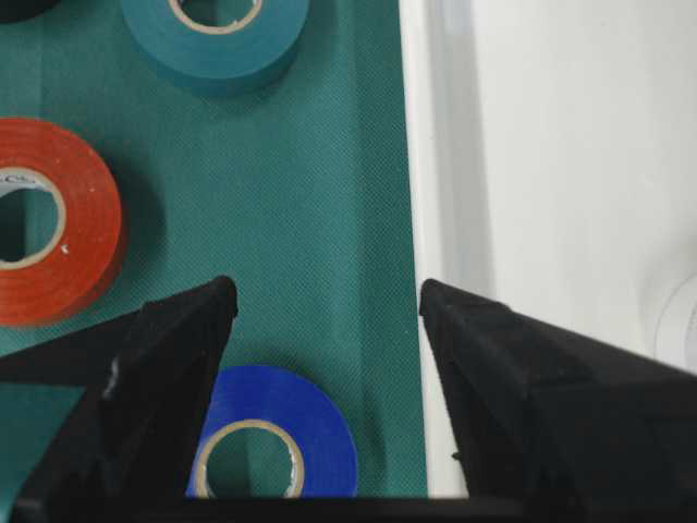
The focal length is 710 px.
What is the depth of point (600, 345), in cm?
10.5
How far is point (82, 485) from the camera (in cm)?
8.3
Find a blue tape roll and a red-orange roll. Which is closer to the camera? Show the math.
Blue tape roll: pixel (216, 62), depth ≈ 27.1 cm
Red-orange roll: pixel (49, 286), depth ≈ 24.3 cm
Comparison: 24.3 < 27.1
Closer to the camera: red-orange roll
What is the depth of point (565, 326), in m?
0.284
